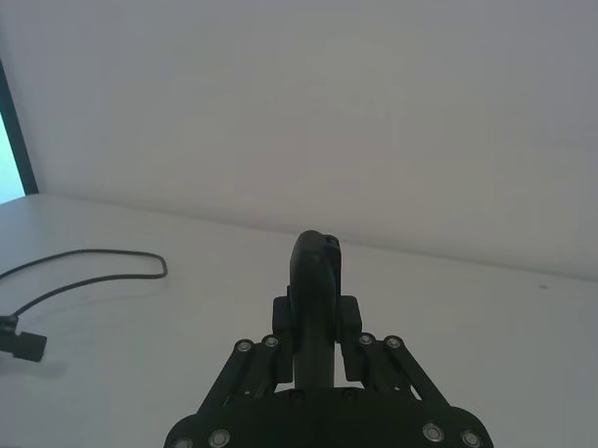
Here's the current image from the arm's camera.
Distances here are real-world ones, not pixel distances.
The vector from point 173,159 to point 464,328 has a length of fifty centimetres.
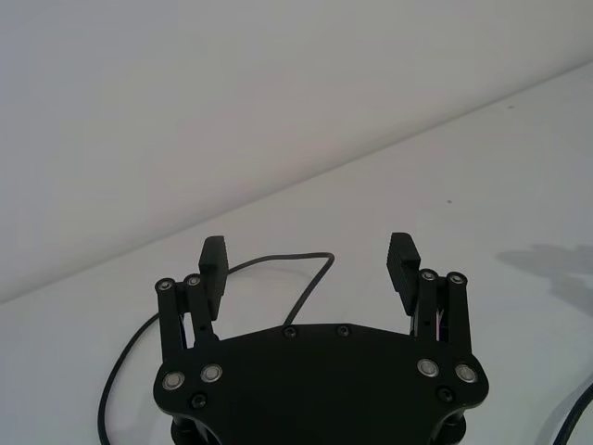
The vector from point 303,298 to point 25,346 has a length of thirty-two centimetres.
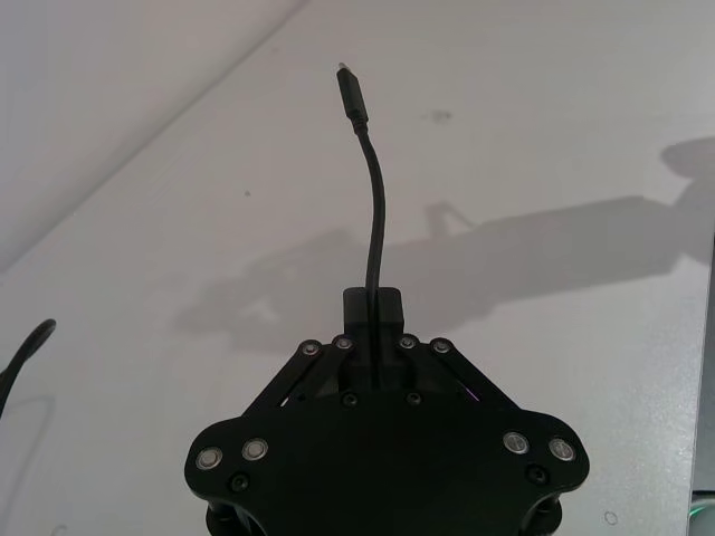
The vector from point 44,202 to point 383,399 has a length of forty-seven centimetres.
